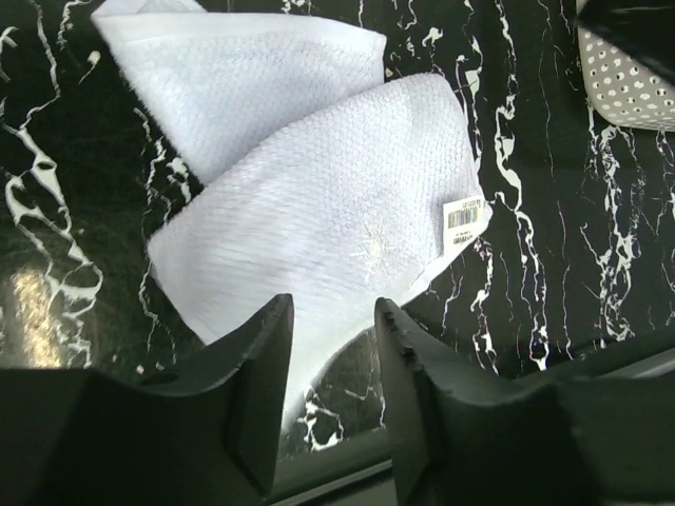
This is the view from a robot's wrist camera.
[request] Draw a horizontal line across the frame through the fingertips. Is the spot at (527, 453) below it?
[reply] Yes.
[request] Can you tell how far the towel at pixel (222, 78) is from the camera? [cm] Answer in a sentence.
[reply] Relative to the camera, the towel at pixel (222, 78) sits at a depth of 23.7 centimetres.
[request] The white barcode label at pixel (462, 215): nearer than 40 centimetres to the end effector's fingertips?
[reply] yes
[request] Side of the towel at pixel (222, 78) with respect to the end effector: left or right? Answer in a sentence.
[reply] Measured against the claw, the towel at pixel (222, 78) lies left.
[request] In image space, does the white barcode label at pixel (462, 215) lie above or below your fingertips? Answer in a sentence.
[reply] In the shot, the white barcode label at pixel (462, 215) is above the fingertips.
